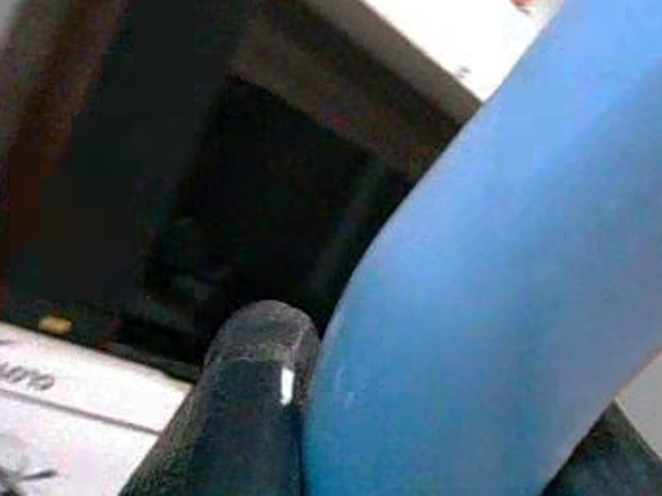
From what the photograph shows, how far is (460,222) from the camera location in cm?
6.1

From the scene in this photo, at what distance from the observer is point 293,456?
64 mm

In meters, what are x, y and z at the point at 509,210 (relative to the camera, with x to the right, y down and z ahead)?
(0.013, -0.003, 0.059)

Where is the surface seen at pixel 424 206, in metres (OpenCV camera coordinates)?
(0.008, -0.003, 0.064)

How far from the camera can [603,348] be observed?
0.197 ft

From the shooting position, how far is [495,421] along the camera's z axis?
60mm

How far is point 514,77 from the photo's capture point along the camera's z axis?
64mm

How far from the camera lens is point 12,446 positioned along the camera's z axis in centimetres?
74.1

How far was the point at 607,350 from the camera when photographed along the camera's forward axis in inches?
2.37

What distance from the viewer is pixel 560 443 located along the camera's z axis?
0.204ft

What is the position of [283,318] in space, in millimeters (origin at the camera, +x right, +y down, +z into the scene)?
(-5, 8, 86)

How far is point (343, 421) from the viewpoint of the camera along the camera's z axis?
64 mm
